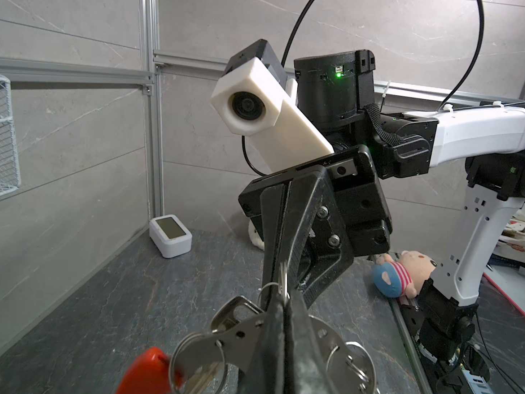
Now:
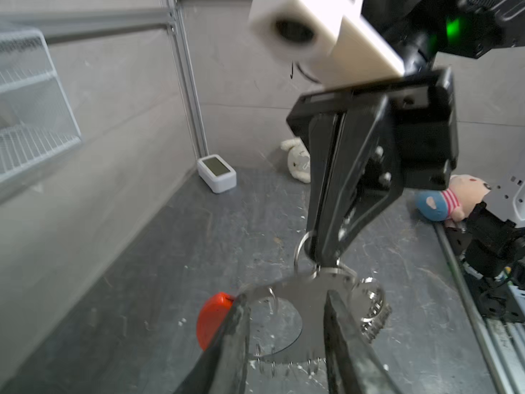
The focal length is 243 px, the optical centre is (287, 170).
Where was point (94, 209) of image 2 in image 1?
[8, 271]
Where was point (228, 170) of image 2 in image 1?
[184, 232]
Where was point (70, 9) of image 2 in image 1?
[45, 60]
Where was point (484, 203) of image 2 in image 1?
[431, 280]
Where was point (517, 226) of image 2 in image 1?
[460, 304]
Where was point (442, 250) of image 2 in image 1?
[398, 329]
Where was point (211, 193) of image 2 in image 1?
[160, 258]
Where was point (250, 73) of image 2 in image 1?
[220, 138]
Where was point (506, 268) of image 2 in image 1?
[457, 350]
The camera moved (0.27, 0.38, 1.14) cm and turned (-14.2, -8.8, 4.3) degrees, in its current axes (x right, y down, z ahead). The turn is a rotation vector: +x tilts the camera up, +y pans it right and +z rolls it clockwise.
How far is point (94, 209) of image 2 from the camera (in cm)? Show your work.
Same point in image 1: (8, 271)
Lens distortion: small, but non-square pixels can throw off triangulation
Depth ≈ 49.8 cm
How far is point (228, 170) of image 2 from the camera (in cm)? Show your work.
Same point in image 1: (184, 232)
Lens distortion: small
With the camera's turn undone = (184, 232) rotated by (14.2, 8.8, -4.3) degrees = (231, 175)
Parallax in y = 175 − 170 = 5 px, too small to triangulate
Depth ≈ 71.0 cm
